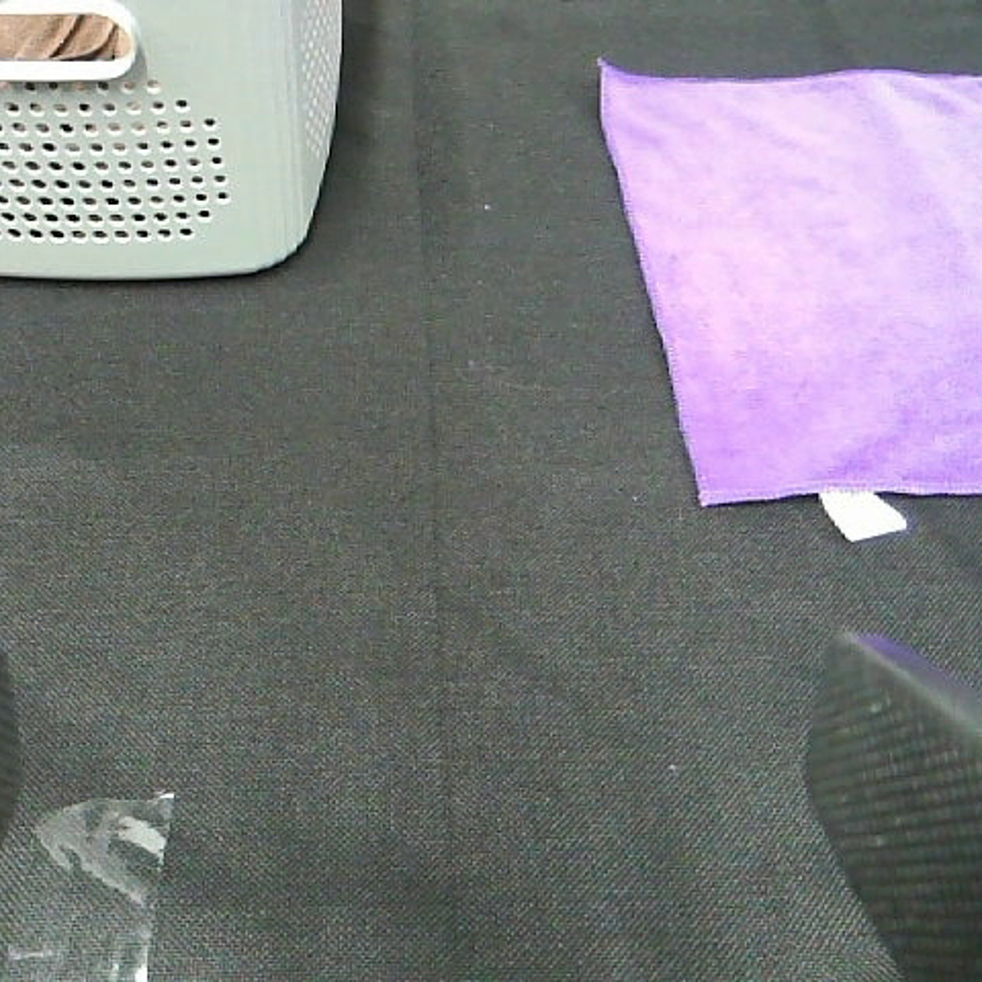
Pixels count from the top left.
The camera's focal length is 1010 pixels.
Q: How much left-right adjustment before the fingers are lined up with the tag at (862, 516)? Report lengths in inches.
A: Roughly 7 in right.
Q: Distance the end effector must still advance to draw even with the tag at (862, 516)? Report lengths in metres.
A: Estimated 0.26 m.
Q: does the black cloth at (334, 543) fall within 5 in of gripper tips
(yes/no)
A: no
